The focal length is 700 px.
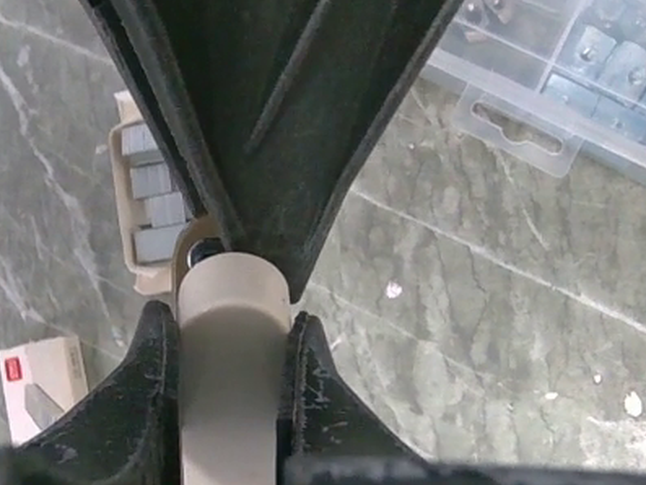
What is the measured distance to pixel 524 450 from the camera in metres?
0.262

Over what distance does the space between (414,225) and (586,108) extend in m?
0.073

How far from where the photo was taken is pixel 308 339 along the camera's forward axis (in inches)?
4.76

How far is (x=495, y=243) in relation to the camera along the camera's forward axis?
0.269 meters

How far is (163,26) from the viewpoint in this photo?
0.397ft

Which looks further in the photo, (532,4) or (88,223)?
(88,223)

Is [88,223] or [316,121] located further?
[88,223]

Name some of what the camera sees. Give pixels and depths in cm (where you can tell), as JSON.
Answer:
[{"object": "stapler", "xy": [231, 397], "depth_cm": 12.6}, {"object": "clear compartment box", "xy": [599, 145]}, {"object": "staple tray", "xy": [122, 170], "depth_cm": 27.8}]

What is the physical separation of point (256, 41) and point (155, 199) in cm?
15.6

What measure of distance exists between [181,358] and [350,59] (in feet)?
0.214

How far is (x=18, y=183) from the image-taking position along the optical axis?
285 mm

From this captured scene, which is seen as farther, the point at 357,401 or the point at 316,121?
the point at 316,121

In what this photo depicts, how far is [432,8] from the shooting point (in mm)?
132

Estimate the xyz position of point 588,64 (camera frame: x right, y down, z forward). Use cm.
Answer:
(9.5, -6.4, 25.9)

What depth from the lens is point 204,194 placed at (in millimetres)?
135

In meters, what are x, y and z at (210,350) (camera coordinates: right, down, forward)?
(-0.020, 0.019, 0.125)

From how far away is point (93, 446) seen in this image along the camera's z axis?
0.250ft

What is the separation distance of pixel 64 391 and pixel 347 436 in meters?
0.204
